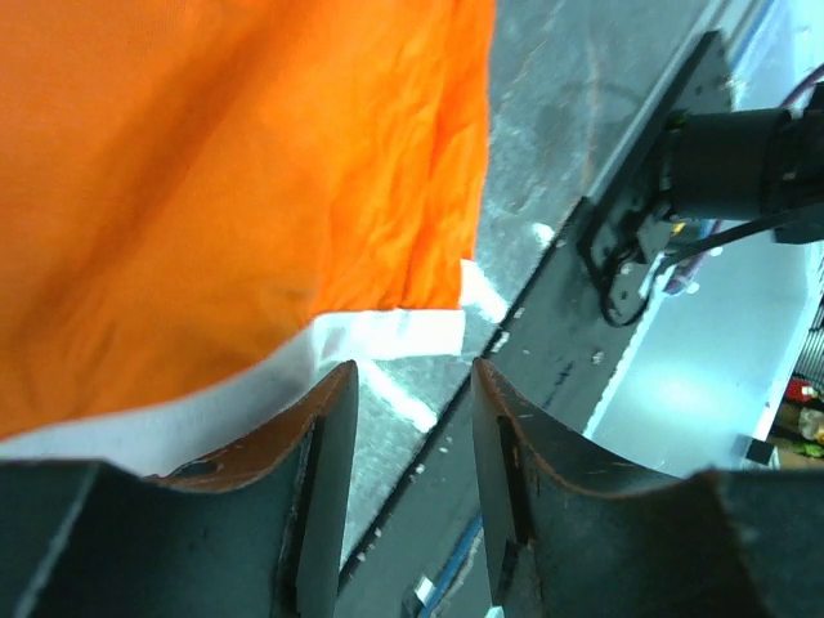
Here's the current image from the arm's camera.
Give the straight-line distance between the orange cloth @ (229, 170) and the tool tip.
0.077 meters from the fingertips.

